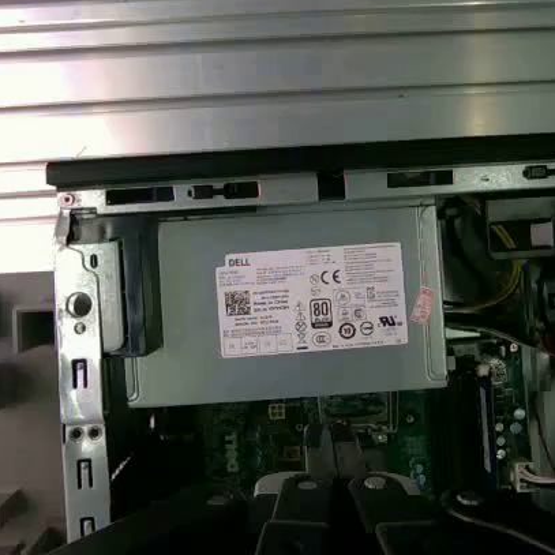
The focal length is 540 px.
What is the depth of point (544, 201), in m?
0.229
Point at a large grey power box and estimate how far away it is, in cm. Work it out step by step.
Pixel: (304, 302)
Endpoints: (163, 311), (439, 292)
Size in the image = √((439 - 163)² + (311 - 292)²) = 277 px
Physical size ≈ 11.5 cm
Distance = focal length · physical size / size in the image = 540 · 11.5 / 277 = 22.4 cm
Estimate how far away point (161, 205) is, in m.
0.214
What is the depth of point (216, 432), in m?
0.361
